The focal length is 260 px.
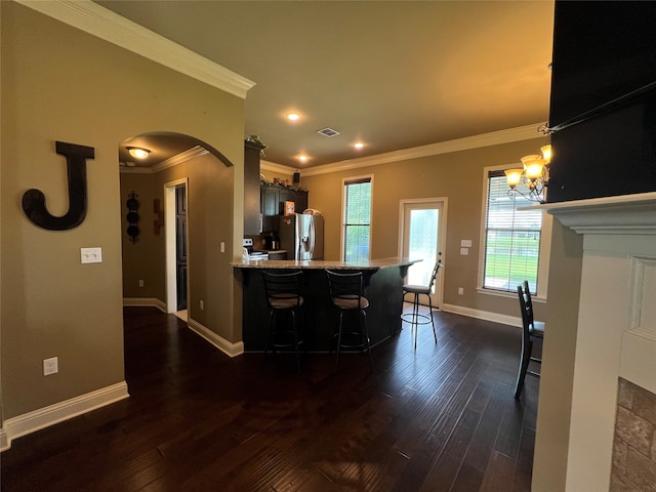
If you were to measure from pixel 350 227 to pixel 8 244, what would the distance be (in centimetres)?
509

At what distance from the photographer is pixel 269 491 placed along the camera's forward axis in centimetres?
144

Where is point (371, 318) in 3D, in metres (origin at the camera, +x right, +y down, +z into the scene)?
(0.54, 0.90, 3.29)

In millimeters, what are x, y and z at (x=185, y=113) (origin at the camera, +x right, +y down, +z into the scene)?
(-1329, -1234, 2451)

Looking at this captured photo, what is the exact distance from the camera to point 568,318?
119 centimetres

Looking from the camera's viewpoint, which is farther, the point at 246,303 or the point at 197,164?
the point at 197,164

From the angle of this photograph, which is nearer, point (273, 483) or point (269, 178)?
point (273, 483)

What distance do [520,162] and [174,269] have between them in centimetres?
581

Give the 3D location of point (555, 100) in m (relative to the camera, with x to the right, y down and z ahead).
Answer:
(1.01, -0.65, 1.17)

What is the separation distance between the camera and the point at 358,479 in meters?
1.53

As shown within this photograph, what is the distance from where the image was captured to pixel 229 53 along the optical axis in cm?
236

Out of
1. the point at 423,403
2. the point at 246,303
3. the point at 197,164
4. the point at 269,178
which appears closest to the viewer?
the point at 423,403

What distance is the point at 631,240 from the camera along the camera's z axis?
943 millimetres

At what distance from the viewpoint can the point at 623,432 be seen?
0.99 m

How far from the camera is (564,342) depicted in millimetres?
1207

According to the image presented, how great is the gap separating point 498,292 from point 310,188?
461 cm

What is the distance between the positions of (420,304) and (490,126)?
3224 mm

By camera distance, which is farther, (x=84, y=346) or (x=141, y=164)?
(x=141, y=164)

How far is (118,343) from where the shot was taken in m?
2.20

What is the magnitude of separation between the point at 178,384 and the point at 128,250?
3.60 m

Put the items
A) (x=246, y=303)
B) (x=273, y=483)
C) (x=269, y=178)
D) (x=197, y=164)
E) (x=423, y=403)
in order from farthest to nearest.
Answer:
(x=269, y=178) → (x=197, y=164) → (x=246, y=303) → (x=423, y=403) → (x=273, y=483)

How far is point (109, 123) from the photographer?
80.1 inches

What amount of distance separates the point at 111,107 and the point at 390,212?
4.49 meters
